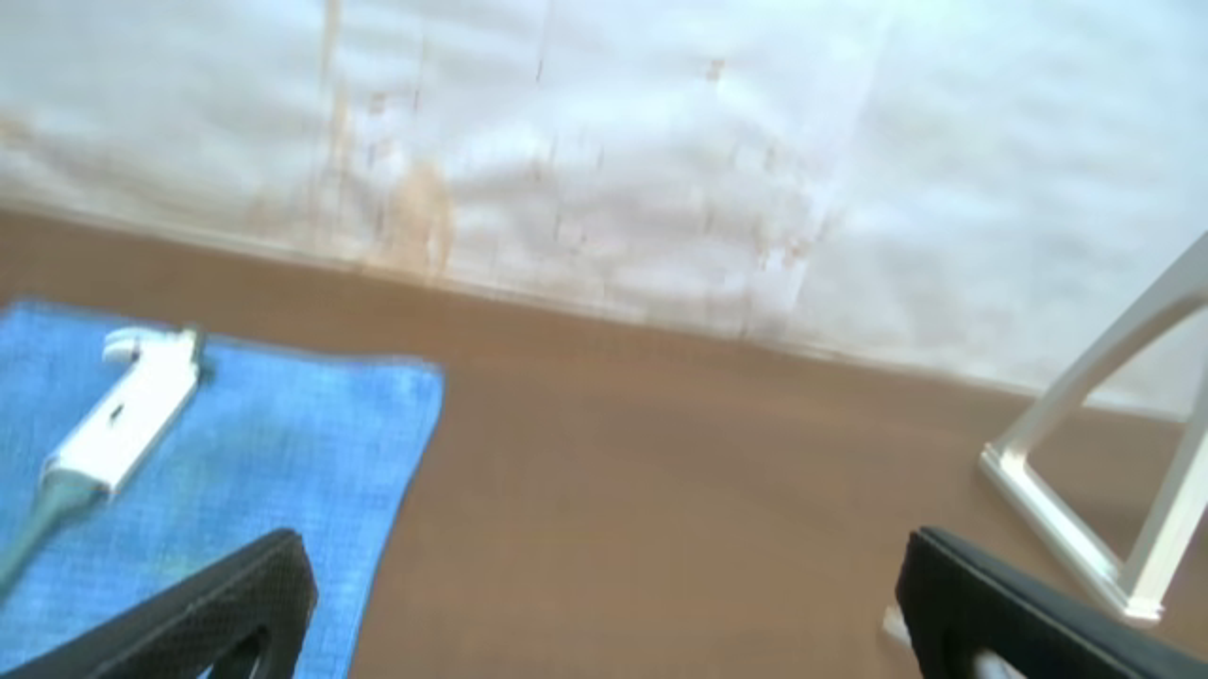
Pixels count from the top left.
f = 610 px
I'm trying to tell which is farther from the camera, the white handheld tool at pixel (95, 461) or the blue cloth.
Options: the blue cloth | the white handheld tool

the blue cloth

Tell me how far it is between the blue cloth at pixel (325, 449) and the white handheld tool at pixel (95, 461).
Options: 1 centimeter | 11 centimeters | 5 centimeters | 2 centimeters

11 centimeters

